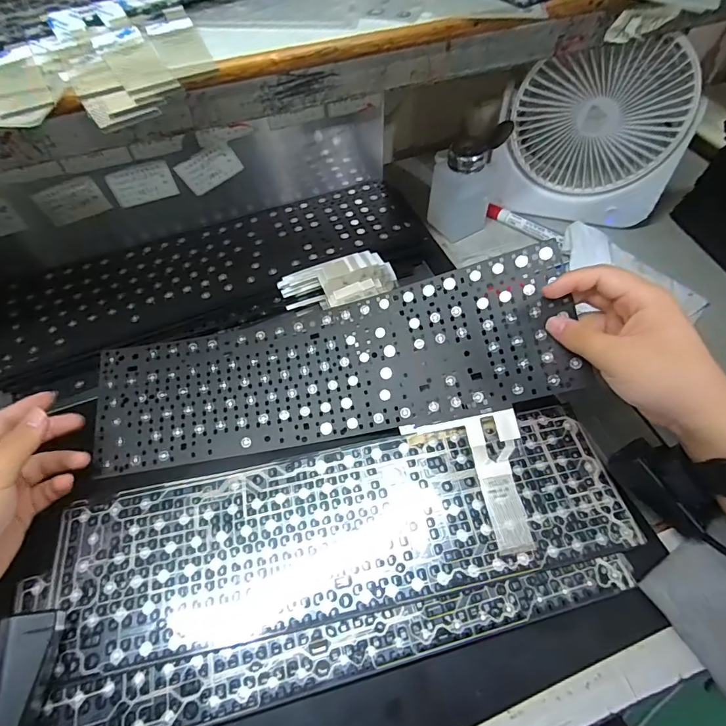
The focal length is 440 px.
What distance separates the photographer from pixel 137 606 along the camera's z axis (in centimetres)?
31.2

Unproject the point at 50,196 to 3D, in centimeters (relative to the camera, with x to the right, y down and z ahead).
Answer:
(-31.4, -16.7, 43.8)

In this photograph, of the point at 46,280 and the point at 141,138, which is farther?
the point at 46,280

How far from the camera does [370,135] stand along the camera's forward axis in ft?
1.641

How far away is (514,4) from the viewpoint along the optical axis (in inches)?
10.94

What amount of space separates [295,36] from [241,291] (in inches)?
9.20

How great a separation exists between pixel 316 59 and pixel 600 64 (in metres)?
0.303

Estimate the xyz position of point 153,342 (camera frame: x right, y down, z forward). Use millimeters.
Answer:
(-204, -20, 425)

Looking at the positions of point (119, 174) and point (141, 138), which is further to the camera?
point (119, 174)

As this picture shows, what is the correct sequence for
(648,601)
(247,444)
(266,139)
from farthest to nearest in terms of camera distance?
1. (266,139)
2. (247,444)
3. (648,601)

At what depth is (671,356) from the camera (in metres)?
0.289

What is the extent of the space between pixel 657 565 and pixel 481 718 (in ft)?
0.546

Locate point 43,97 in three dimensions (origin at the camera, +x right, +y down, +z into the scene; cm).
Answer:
(-16.8, -14.0, 23.0)

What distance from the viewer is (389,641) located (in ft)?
0.965

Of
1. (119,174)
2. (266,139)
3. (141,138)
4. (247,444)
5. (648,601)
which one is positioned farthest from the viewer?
(266,139)

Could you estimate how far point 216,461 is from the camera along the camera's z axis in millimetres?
379

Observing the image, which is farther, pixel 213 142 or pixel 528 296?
pixel 213 142

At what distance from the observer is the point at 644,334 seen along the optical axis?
0.296 meters

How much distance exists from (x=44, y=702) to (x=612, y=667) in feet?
1.217

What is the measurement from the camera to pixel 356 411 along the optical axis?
387 mm

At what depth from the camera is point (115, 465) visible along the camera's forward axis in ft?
1.238

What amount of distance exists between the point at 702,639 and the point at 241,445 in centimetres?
36.4

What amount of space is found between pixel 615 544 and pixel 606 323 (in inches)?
6.53
